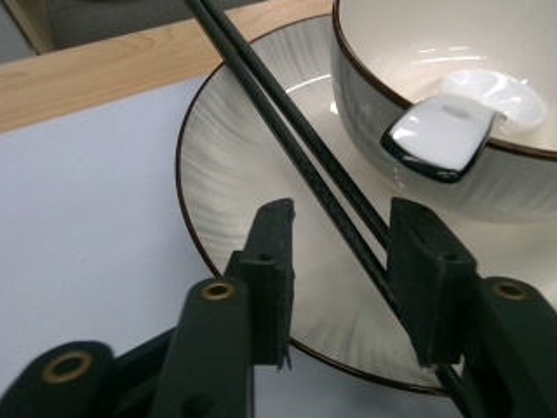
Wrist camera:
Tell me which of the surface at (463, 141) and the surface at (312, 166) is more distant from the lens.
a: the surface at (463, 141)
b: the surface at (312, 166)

b

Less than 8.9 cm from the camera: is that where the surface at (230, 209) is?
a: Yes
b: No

b

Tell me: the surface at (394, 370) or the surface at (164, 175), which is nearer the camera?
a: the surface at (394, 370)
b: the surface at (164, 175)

a

